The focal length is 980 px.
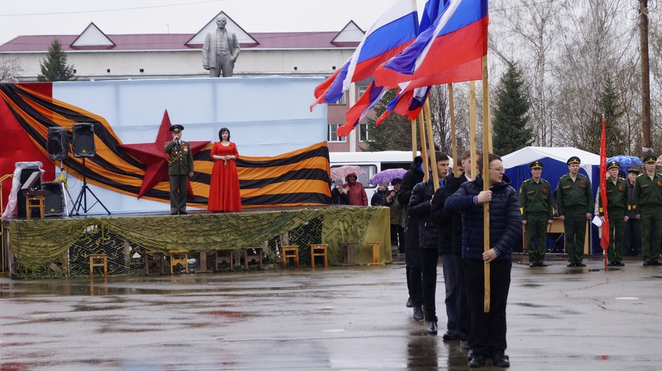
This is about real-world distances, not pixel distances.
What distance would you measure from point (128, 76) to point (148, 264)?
195ft

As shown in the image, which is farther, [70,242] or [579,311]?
[70,242]

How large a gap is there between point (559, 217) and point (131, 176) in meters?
9.53

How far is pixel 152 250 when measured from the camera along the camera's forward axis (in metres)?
18.8

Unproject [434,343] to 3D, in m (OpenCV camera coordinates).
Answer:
(0.99, 1.51, 9.38)

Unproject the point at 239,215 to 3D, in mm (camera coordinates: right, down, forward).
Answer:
(-1792, 593, 19315)

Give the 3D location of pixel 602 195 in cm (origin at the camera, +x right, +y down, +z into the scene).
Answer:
(511, 19, 1845)

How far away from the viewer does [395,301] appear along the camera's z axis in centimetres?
1278

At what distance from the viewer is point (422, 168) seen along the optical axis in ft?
36.4

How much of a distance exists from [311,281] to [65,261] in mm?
5350

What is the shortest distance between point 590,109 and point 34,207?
105 ft

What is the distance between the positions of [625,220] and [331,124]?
190 ft

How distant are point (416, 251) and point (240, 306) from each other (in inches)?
113

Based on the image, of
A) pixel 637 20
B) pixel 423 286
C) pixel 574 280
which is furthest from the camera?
pixel 637 20

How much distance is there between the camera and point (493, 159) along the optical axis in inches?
329

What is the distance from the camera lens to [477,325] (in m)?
8.27

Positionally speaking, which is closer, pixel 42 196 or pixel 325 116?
pixel 42 196

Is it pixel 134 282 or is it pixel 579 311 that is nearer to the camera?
pixel 579 311

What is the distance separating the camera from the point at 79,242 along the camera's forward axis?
18806 mm

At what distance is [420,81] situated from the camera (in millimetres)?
9782

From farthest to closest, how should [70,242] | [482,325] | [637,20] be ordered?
[637,20] → [70,242] → [482,325]

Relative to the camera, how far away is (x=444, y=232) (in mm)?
9511

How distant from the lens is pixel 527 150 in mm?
23631
